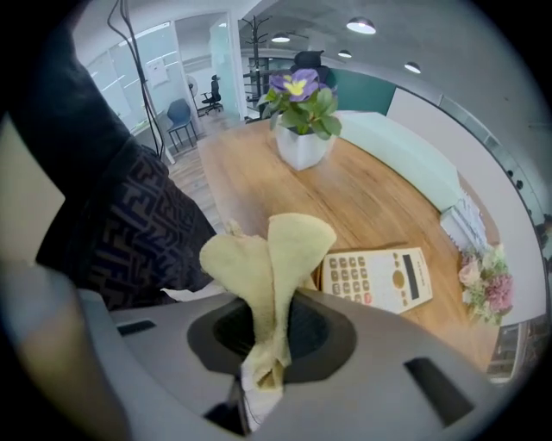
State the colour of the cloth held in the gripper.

pale yellow

Estimate the camera's range to pixel (248, 118). Roughly is fine.

88 inches

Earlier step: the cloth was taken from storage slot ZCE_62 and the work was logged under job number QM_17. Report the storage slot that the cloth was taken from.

The cloth was taken from storage slot ZCE_62.

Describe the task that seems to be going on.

A gripper is handling a yellow cloth at a wooden table, perhaps to wipe it.

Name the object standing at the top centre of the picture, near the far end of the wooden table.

a potted plant

